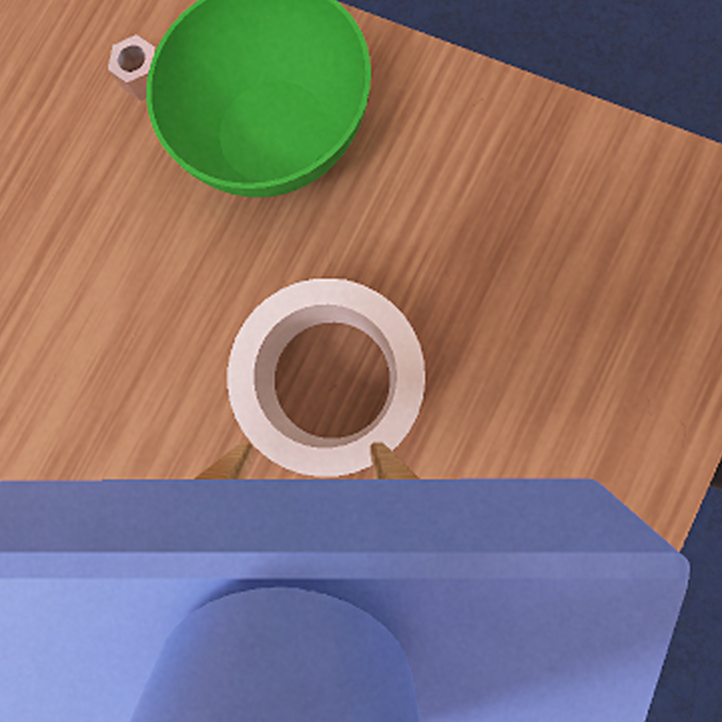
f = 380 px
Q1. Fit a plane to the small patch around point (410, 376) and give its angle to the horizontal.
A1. approximately 0°

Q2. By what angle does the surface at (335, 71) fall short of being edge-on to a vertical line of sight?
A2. approximately 38°

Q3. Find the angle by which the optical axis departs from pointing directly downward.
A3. approximately 6°

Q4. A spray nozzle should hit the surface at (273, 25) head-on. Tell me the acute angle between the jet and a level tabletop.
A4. approximately 30°

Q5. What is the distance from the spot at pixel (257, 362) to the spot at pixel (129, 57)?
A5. approximately 253 millimetres

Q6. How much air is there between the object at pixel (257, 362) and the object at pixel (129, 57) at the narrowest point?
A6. approximately 195 millimetres

